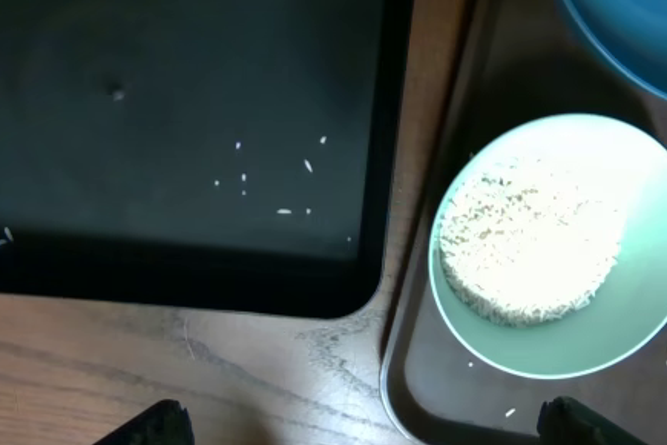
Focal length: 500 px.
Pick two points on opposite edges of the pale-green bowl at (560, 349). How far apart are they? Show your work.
Real size ≈ 12.0 cm
Edges: (465, 346), (663, 147)
Size in pixels = √((663 − 465)² + (346 − 147)²) = 281 px
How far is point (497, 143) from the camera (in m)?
0.207
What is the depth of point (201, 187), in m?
0.250
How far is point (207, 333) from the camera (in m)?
0.274
